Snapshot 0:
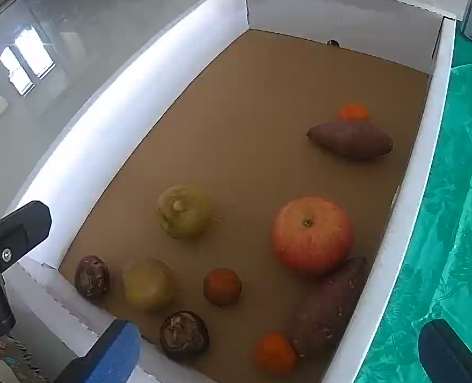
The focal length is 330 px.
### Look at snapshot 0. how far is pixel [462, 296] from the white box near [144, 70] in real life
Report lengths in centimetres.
38.4 centimetres.

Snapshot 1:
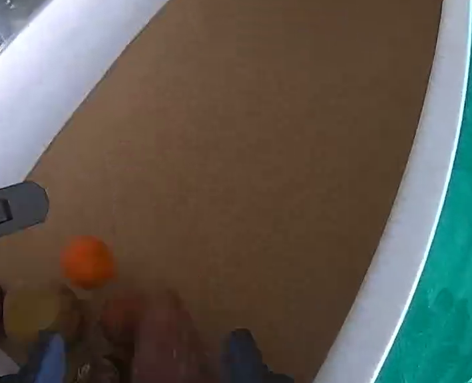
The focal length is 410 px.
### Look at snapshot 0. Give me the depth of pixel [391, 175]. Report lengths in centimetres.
29.2 centimetres.

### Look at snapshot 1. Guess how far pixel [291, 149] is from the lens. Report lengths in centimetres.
25.9 centimetres.

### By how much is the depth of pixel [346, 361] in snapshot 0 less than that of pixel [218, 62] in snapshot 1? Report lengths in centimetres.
17.2 centimetres.

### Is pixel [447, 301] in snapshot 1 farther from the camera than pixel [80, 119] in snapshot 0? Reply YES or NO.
NO.

